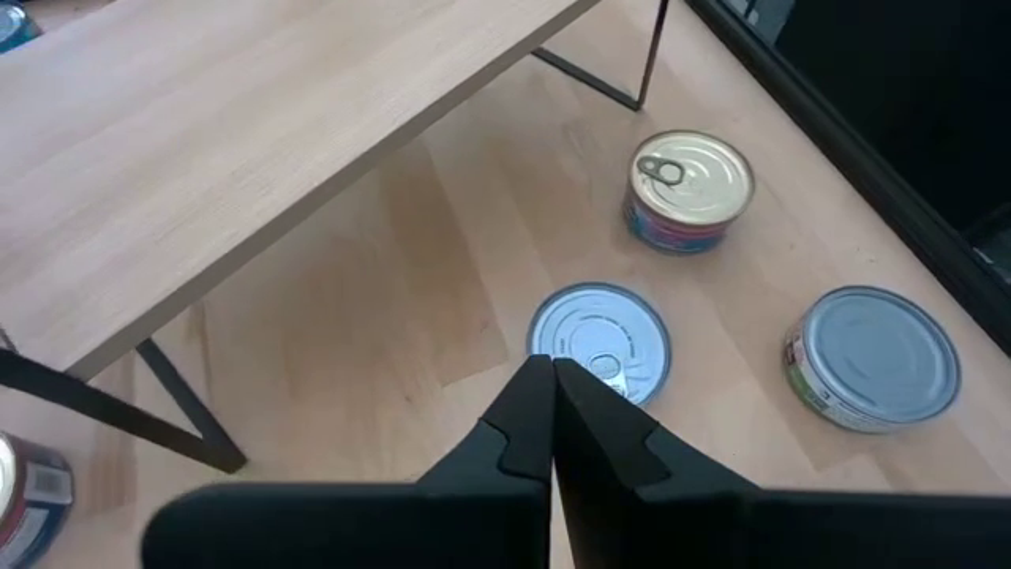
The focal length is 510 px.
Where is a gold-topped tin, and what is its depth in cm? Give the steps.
Location: (691, 190)
Edges: (628, 178), (746, 207)
Apparent size = sqrt((746 - 628)^2 + (207 - 178)^2) = 122 px
Physical size ≈ 7.9 cm
Distance = focal length * physical size / apparent size = 510 * 7.9 / 122 = 33.0 cm
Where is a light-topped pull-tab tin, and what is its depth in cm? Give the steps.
Location: (599, 343)
Edges: (543, 304), (668, 364)
Apparent size = sqrt((668 - 543)^2 + (364 - 304)^2) = 139 px
Physical size ≈ 8.1 cm
Distance = focal length * physical size / apparent size = 510 * 8.1 / 139 = 29.7 cm
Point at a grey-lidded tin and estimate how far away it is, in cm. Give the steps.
Location: (872, 359)
Edges: (832, 420), (916, 305)
Apparent size = sqrt((916 - 832)^2 + (420 - 305)^2) = 142 px
Physical size ≈ 8.6 cm
Distance = focal length * physical size / apparent size = 510 * 8.6 / 142 = 30.9 cm
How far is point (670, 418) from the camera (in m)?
0.308
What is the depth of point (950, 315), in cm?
33.7
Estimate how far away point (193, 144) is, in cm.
22.9
